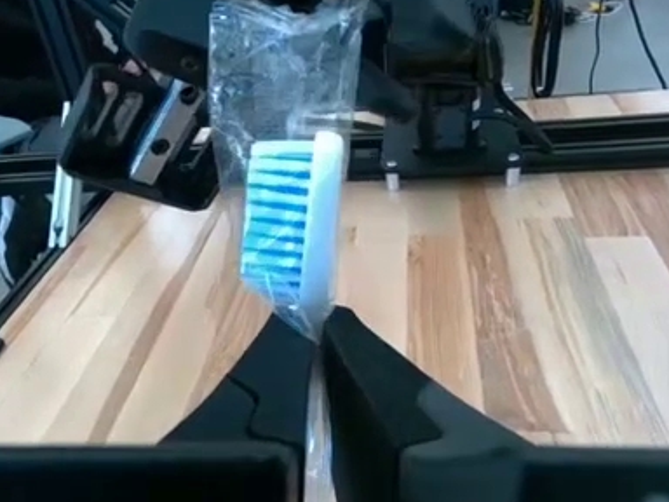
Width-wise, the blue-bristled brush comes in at 16mm.
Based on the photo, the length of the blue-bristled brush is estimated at 30mm.
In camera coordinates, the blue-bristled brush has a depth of 96mm.
